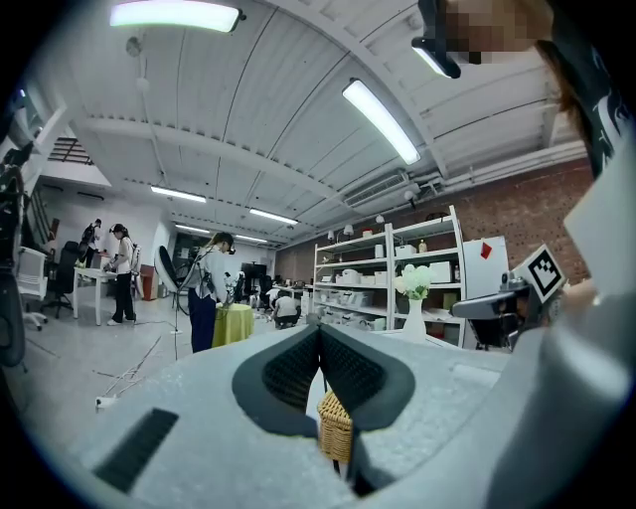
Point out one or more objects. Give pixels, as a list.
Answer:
- wicker (337, 427)

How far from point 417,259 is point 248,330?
262.3cm

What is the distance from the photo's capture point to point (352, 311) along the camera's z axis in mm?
2766

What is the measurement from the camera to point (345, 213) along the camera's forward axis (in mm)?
4001

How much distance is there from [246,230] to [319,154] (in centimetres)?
410.0

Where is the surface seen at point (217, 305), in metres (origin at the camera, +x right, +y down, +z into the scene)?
(-1.240, 0.668, 1.588)

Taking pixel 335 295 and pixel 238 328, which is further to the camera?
pixel 335 295

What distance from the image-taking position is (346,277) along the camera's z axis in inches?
112.12

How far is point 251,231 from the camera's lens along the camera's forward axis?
5.226 metres

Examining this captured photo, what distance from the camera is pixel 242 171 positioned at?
97.15 inches

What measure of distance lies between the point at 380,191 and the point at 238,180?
2800 mm

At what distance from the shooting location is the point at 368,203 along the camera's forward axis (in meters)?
2.925

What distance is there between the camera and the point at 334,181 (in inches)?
109.01

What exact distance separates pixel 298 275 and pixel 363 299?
3.145 m

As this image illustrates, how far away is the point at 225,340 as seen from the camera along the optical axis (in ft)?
4.479

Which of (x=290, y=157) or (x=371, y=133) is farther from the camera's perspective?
(x=290, y=157)

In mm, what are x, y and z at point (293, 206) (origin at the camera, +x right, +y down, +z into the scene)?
(-628, -1185, 3787)

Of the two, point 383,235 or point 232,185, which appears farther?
point 232,185
